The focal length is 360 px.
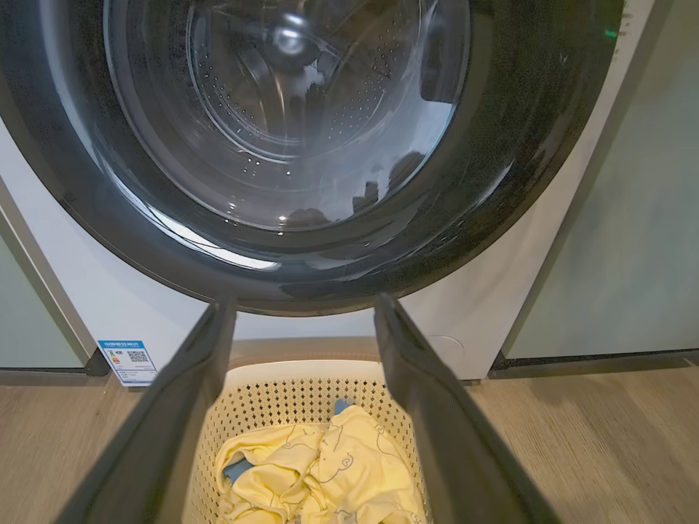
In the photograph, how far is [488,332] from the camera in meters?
0.527

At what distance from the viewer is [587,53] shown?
260 mm

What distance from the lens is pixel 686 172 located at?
1.275 feet

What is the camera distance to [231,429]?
0.480m

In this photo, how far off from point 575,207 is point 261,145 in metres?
0.335

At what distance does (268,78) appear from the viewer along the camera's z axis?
0.309 meters

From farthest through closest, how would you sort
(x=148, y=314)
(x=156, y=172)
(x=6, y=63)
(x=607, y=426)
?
(x=607, y=426)
(x=148, y=314)
(x=156, y=172)
(x=6, y=63)

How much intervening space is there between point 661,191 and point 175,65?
503mm

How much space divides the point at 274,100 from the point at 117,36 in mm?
138

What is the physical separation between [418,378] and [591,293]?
0.517m

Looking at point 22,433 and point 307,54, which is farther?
point 22,433

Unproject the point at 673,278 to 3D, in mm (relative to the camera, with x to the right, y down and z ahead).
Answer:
(419, 21, 493)

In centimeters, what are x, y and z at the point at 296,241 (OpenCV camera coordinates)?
(-5.5, -2.0, 37.2)

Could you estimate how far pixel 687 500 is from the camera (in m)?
0.501

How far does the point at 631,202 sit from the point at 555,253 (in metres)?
0.090

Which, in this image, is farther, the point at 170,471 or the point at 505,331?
the point at 505,331

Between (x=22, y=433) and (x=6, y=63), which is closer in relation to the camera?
(x=6, y=63)

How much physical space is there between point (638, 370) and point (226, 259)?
2.430ft

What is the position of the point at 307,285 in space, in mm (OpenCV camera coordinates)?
(-45, 26, 386)

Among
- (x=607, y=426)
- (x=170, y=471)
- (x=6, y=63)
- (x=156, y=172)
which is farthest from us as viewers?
(x=607, y=426)

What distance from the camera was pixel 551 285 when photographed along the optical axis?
0.477m

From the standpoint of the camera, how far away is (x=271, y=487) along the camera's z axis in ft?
1.314

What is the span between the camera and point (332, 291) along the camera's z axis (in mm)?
390
